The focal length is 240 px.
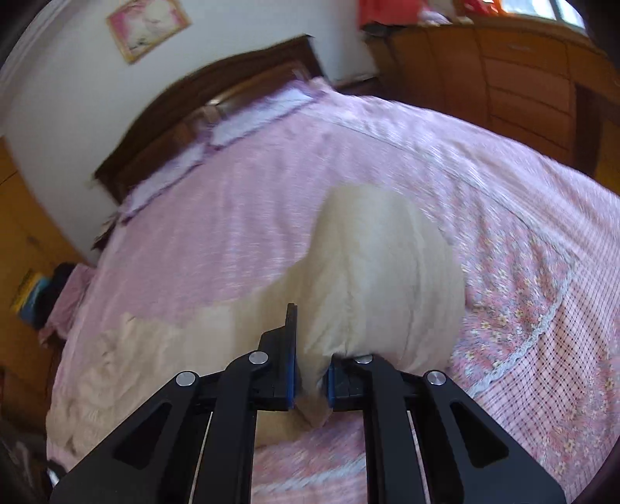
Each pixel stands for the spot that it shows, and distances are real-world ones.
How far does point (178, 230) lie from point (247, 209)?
266 millimetres

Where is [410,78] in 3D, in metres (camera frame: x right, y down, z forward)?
(0.727, -1.239, 1.239)

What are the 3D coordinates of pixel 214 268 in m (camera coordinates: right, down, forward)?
(-0.162, 0.024, 0.394)

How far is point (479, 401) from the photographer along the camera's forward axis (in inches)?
4.93

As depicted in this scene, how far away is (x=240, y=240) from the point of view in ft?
1.371

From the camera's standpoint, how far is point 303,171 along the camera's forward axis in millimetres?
515

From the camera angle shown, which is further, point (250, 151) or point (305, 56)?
point (305, 56)

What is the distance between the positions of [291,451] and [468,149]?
50.0cm

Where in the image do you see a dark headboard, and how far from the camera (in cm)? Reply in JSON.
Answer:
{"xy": [217, 89], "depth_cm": 133.3}

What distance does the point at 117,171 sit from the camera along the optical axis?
4.633ft

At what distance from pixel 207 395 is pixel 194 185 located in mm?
989

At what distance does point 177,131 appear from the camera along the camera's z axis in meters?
1.398

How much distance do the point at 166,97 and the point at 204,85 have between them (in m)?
0.307

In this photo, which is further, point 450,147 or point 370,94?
point 370,94

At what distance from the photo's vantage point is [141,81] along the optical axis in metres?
1.116

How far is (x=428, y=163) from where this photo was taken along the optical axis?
0.353 metres

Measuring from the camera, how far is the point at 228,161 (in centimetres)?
90.7

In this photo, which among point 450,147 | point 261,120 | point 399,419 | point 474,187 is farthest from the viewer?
point 261,120
